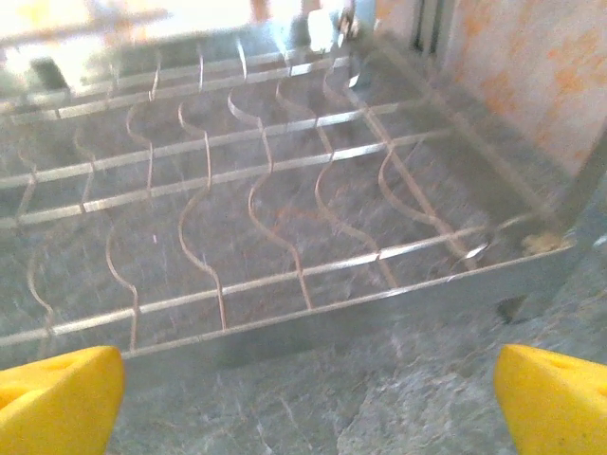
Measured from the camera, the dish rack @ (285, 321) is twelve centimetres away.
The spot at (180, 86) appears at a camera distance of thirty-one centimetres.
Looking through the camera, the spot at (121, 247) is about twenty-five centimetres away.
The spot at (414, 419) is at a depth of seventeen centimetres.
